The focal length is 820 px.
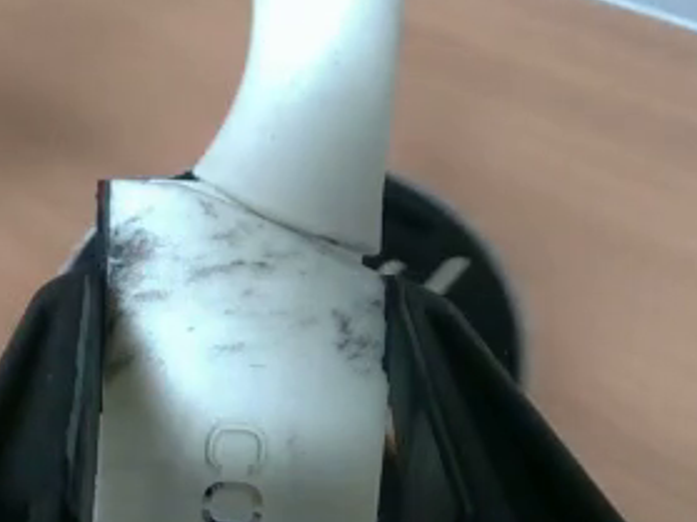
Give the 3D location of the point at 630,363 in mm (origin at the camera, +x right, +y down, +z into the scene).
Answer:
(154, 59, 497)

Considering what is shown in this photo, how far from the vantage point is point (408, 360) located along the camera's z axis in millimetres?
118

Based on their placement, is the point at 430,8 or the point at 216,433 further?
the point at 430,8

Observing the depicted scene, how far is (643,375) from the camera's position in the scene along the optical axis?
493 mm

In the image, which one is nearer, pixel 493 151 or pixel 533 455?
pixel 533 455

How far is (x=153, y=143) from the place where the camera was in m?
0.583

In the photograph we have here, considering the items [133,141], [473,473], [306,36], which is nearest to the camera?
[473,473]

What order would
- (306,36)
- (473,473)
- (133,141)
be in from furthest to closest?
(133,141), (306,36), (473,473)

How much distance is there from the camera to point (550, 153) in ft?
1.945

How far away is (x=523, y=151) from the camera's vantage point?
1.948 feet

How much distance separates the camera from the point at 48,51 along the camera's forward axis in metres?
0.647

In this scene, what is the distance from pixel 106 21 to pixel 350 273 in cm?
61.9

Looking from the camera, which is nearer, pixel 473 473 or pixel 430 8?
pixel 473 473

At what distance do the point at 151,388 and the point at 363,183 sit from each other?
0.149ft

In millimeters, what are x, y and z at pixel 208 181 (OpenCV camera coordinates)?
(-22, -13, 127)

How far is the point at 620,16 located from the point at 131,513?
66.3 centimetres

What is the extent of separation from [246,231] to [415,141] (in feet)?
1.589

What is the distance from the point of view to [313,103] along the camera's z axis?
0.412ft

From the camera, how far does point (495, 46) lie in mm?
668

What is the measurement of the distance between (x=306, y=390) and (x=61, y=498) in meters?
0.048

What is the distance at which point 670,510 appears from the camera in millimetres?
444

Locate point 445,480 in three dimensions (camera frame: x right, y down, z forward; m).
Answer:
(0.011, 0.026, 0.098)

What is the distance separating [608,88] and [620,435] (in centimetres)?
27.7
